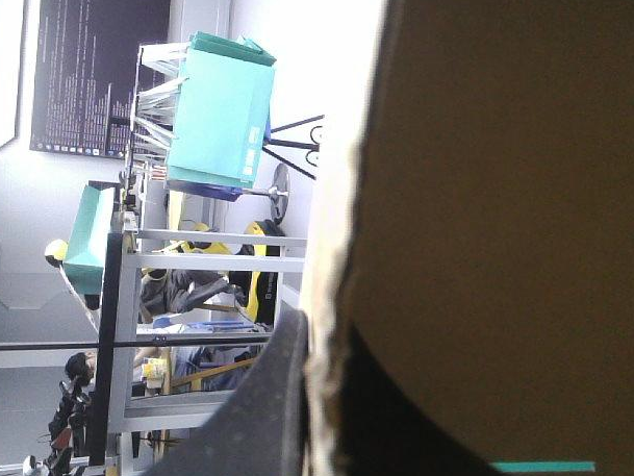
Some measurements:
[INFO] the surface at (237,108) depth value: 213 cm
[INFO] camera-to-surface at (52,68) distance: 510 cm
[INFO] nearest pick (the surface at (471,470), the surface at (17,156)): the surface at (471,470)
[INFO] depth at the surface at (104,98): 530 cm
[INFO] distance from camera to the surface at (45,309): 555 cm
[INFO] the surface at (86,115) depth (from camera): 530 cm
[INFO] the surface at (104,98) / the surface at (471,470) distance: 587 cm
